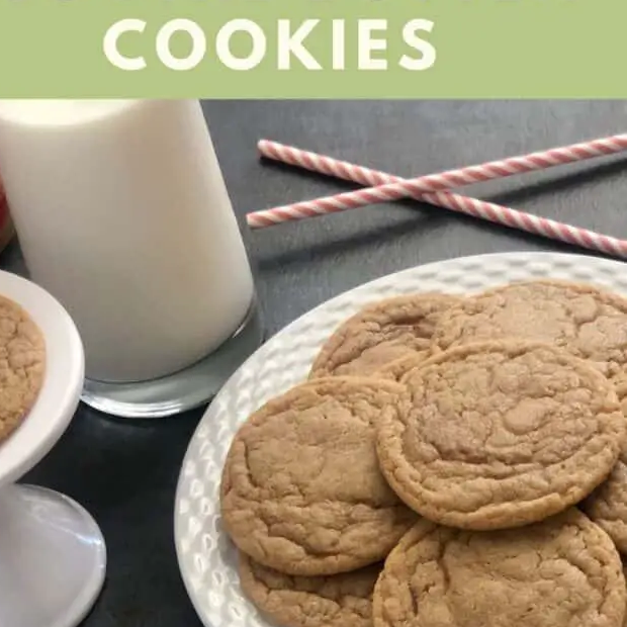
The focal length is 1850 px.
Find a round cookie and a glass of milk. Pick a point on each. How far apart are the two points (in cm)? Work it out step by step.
Round cookie: at (314, 480), depth ≈ 57.2 cm
Glass of milk: at (132, 243), depth ≈ 60.6 cm
Gap across the image ≈ 9.7 cm
Depth gap = 60.6 - 57.2 = 3.4 cm
Distance = √(gap across the image² + depth gap²) = √(9.7² + 3.4²) = 10.3 cm
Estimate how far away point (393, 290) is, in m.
0.647
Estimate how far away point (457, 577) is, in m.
0.540
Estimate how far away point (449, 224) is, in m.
0.713
